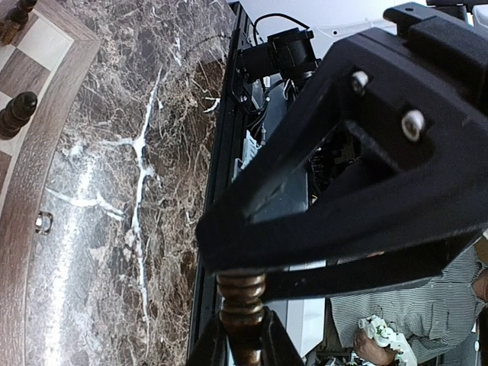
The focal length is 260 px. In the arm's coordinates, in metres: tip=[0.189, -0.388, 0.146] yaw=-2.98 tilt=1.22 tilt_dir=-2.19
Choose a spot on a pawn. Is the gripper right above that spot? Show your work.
Pawn: pixel (16, 116)
Going straight down, the gripper lands at: (77, 289)
Gap right in the image: about -0.076 m
Gap up in the image: about 0.080 m
Image right, in the arm's axes = (cos(yaw), sin(yaw)) = (cos(-2.98), sin(-2.98)) = (-0.987, -0.161)
Image up, in the arm's axes = (-sin(yaw), cos(yaw)) = (0.161, -0.987)
Move = gap right * image right + gap up * image up = -0.076 * (-0.987, -0.161) + 0.080 * (0.161, -0.987) = (0.088, -0.067) m
Goal = tip + move = (0.189, -0.388) + (0.088, -0.067) = (0.277, -0.455) m
Length of the move = sqrt(0.088^2 + (-0.067)^2) = 0.111 m
Lined up (within 0.02 m)? 0.111 >= 0.02, so no
